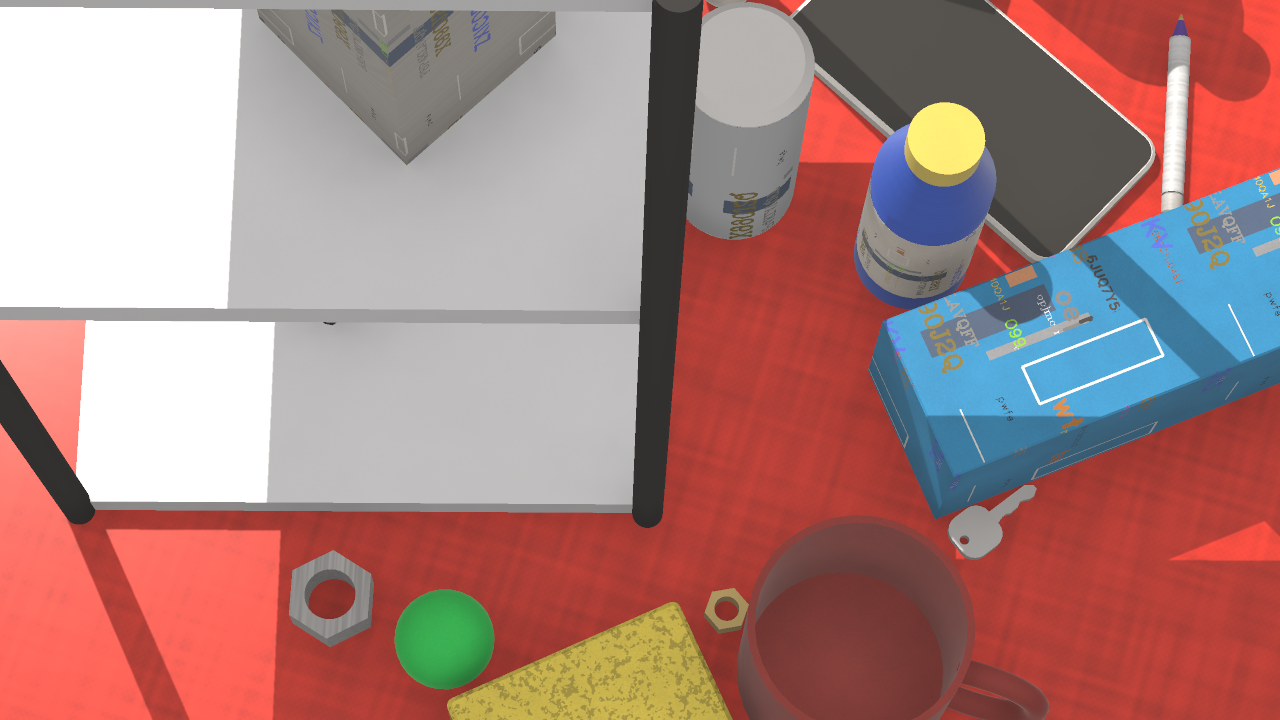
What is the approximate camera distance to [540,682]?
1.135 metres

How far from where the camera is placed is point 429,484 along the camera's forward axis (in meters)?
1.182

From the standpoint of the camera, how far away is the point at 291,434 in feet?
3.898

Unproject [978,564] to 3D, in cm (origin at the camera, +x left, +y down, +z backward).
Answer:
(-14.1, 8.5, -118.9)

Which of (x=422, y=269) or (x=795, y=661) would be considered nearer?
(x=422, y=269)

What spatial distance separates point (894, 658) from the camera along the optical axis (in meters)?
1.172

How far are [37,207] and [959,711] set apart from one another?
0.428 m

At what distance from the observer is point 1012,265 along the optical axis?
1.230 metres

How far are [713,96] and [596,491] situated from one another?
0.589 ft

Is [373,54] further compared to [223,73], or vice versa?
[223,73]

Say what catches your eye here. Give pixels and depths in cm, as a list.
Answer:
- can (748,119): 110.6 cm
- ball (444,639): 113.6 cm

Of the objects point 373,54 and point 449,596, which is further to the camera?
point 449,596

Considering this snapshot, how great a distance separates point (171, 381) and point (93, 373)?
0.108ft

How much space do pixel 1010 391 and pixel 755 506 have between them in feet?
0.405

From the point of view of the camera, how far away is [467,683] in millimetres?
1153

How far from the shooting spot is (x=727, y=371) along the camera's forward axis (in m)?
1.213

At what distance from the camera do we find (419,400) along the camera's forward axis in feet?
3.915

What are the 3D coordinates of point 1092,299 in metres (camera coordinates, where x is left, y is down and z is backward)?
(-0.182, -0.024, -1.153)
